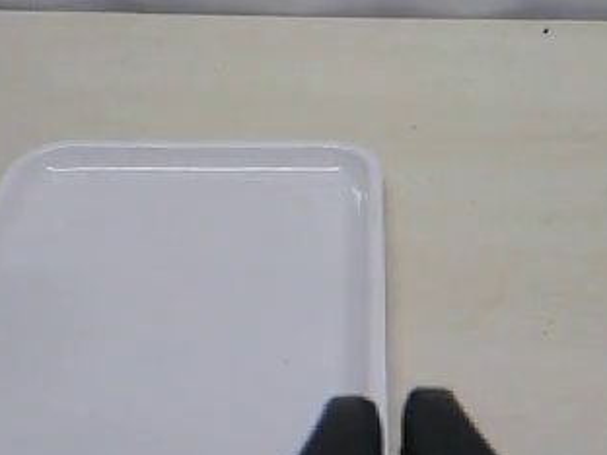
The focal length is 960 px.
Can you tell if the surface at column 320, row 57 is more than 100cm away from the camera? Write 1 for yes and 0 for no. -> 0
